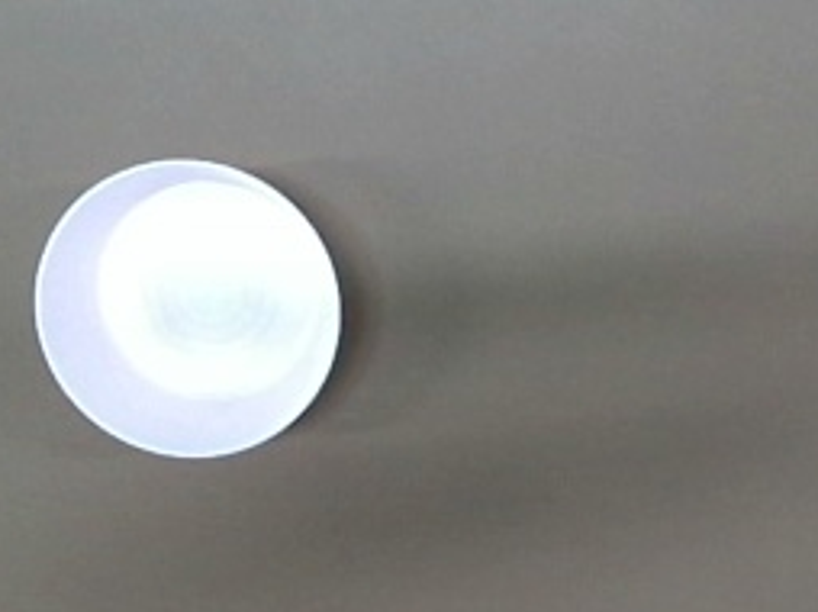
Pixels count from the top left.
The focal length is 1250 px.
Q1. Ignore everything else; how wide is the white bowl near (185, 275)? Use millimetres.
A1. 121 millimetres.

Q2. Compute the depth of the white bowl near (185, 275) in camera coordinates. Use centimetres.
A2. 52.3 centimetres.

